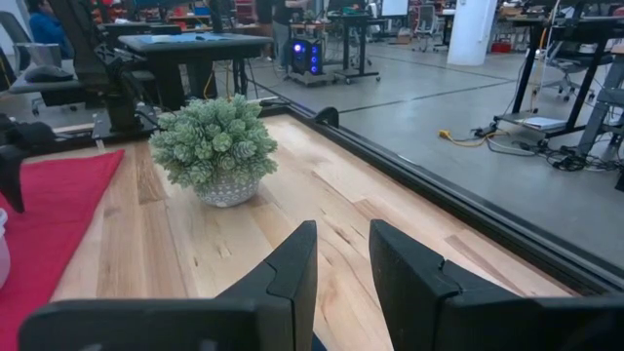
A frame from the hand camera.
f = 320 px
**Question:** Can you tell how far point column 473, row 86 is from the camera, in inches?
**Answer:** 171.4

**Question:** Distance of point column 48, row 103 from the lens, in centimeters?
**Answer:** 88.8

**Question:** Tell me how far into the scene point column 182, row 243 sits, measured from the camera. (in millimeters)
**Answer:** 366

